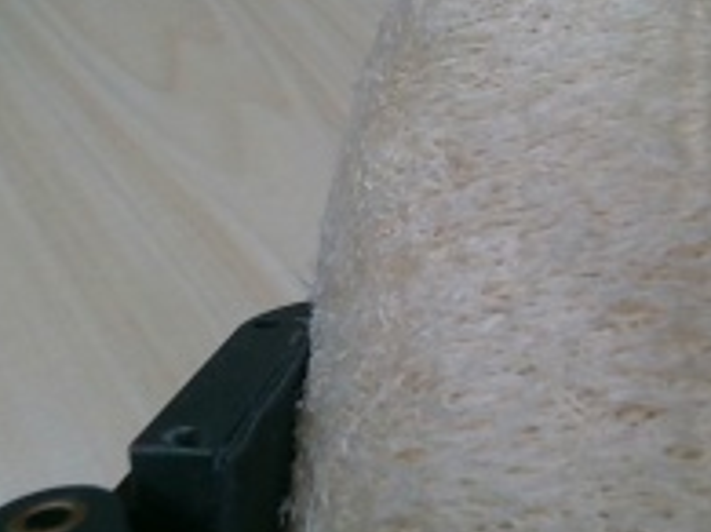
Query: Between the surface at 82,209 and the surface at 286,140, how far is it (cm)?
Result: 5.5cm.
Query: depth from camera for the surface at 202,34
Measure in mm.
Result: 258mm.
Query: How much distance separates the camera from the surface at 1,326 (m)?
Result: 0.204m.
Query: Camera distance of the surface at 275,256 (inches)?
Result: 8.0in.
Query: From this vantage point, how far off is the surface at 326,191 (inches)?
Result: 8.4in.
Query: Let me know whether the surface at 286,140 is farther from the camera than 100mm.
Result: Yes.
